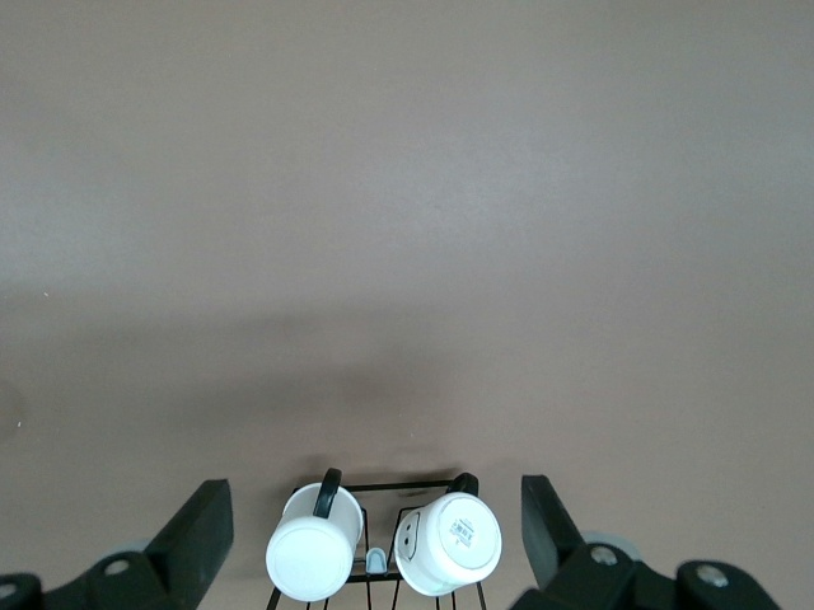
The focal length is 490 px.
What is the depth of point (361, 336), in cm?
60.6
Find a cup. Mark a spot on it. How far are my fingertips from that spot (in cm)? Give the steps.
Where the fingertips would meet: pixel (377, 486), depth ≈ 16.4 cm
Cup: pixel (314, 539), depth ≈ 48.4 cm
Ahead = object depth − fingertip depth = 48.4 − 16.4 = 32.0 cm
Right of the fingertips ≈ -8.3 cm
Down from the fingertips ≈ 17.0 cm
Distance = √(ahead² + right² + down²) = √(32.0² + (-8.3)² + 17.0²) = 37.2 cm
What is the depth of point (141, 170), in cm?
57.3
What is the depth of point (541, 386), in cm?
61.9
